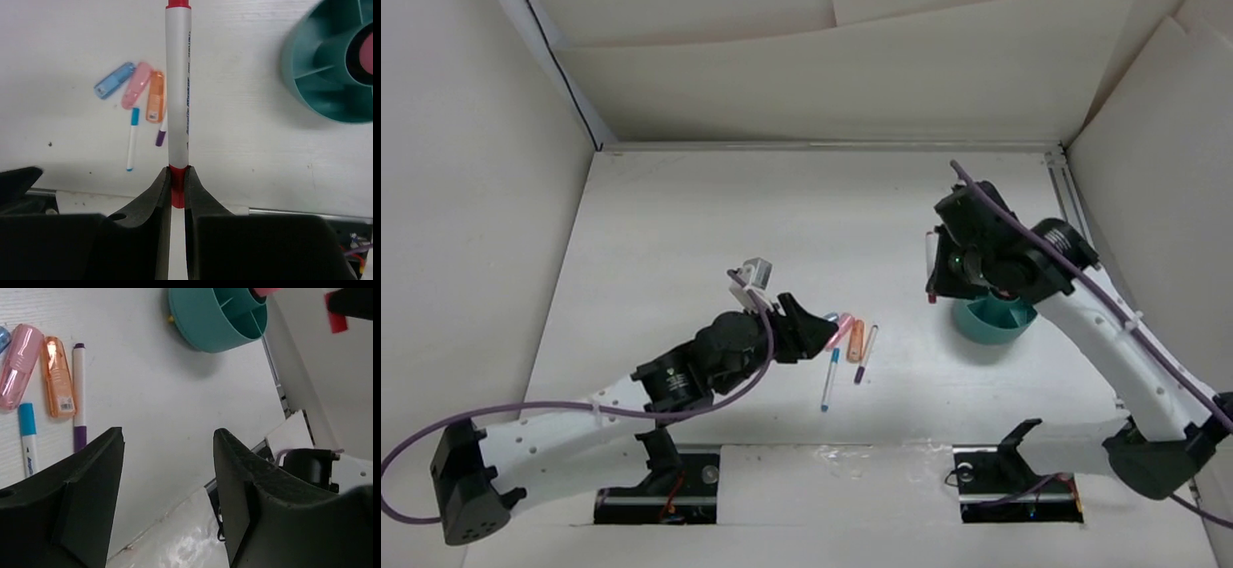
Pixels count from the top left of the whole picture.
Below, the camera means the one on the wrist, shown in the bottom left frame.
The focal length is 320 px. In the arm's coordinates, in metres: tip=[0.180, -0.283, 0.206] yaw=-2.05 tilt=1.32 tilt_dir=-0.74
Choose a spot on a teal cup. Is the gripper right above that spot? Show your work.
Teal cup: at (214, 298)
Spot straight below the gripper: (16, 466)
Gap right in the picture: about 0.172 m
Gap up in the picture: about 0.218 m
Picture right, in the arm's axes = (cos(yaw), sin(yaw)) = (cos(-2.05), sin(-2.05)) = (-0.461, -0.887)
Picture up, in the arm's axes = (-sin(yaw), cos(yaw)) = (0.887, -0.461)
Move = gap right * picture right + gap up * picture up = 0.172 * (-0.461, -0.887) + 0.218 * (0.887, -0.461) = (0.114, -0.253) m
New position = tip + move = (0.180, -0.283) + (0.114, -0.253) = (0.294, -0.536) m
Distance to move = sqrt(0.114^2 + (-0.253)^2) = 0.277 m
Lined up (within 0.02 m)? 0.277 >= 0.02, so no
